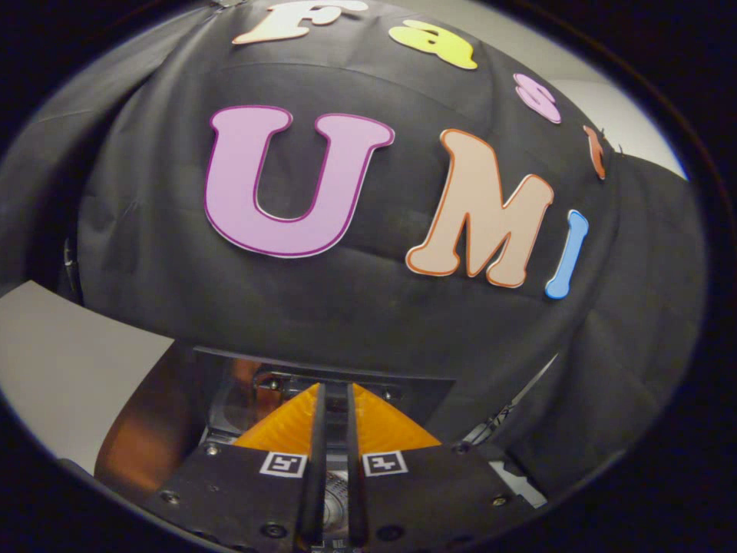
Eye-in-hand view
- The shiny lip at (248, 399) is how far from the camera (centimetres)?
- I'd estimate 25.6 cm.
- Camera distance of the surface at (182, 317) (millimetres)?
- Close to 408 mm.
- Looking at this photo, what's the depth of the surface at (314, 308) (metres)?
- Approximately 0.434 m.
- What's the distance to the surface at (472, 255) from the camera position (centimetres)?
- Approximately 43.9 cm.
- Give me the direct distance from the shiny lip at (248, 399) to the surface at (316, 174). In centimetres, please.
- They're about 38.5 cm apart.
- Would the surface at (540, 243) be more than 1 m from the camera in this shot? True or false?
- False.
